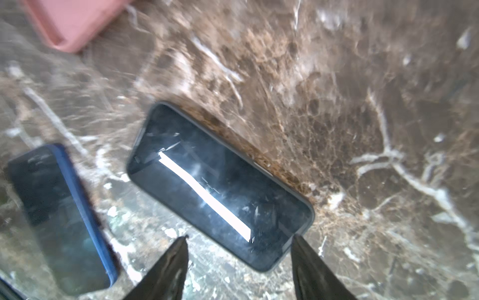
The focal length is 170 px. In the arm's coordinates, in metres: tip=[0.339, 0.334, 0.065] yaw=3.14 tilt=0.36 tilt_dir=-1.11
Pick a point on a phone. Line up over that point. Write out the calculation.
Phone: pixel (208, 182)
Going straight down, the gripper lands at: (247, 204)
Gap right in the image ≈ -0.032 m
Gap up in the image ≈ 0.017 m
Image right, in the arm's axes = (cos(yaw), sin(yaw)) = (cos(3.14), sin(3.14)) = (-1.000, 0.002)
Image up, in the arm's axes = (-sin(yaw), cos(yaw)) = (-0.002, -1.000)
Move = gap right · image right + gap up · image up = -0.032 · (-1.000, 0.002) + 0.017 · (-0.002, -1.000) = (0.032, -0.017) m
Goal = tip + move = (0.339, 0.334) + (0.032, -0.017) = (0.371, 0.317) m
Distance to move = √(0.032² + (-0.017)²) = 0.036 m
Lined up before the move (within 0.02 m)? 0.036 ≥ 0.02, so no
